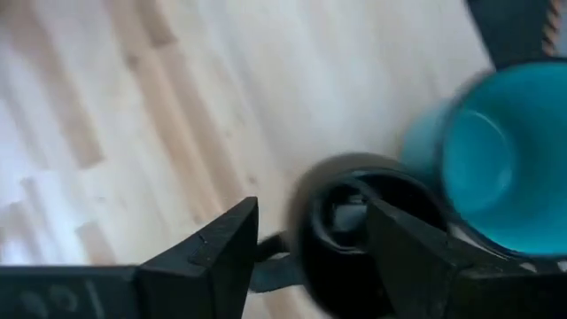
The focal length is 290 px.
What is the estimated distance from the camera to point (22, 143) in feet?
1.45

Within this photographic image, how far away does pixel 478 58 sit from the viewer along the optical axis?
0.37 metres

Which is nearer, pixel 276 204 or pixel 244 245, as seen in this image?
pixel 244 245

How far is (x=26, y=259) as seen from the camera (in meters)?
0.44

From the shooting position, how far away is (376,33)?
0.39 meters

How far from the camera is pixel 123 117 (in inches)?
16.74

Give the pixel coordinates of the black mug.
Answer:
[337, 268]

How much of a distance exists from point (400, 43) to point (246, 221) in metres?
0.38

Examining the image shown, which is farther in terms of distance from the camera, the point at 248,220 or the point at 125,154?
the point at 125,154

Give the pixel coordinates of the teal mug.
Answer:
[496,168]

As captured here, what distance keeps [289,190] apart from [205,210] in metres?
0.12

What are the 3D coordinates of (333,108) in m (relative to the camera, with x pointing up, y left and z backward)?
(0.072, -0.066, -0.393)

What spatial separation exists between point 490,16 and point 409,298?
16.72 inches

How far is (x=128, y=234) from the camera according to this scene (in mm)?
426

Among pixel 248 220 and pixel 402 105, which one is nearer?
pixel 248 220

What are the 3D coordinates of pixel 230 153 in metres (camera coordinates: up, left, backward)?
(0.011, 0.077, -0.408)

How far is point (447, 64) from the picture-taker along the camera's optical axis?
0.38 m

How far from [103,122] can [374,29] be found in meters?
0.41

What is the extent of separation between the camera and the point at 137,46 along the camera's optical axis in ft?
1.39
